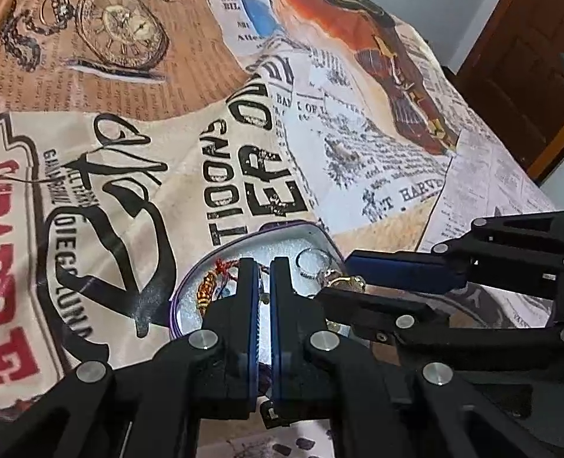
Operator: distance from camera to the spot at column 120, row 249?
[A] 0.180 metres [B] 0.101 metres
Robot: A
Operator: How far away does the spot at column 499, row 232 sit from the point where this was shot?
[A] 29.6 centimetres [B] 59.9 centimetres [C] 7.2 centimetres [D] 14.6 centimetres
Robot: D
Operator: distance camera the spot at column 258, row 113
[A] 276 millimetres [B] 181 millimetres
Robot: A
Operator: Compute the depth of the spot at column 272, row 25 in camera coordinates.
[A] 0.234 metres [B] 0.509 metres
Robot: B
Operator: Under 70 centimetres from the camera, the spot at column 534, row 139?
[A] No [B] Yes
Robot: A
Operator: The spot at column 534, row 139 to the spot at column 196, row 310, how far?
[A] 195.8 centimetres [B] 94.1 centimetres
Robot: A
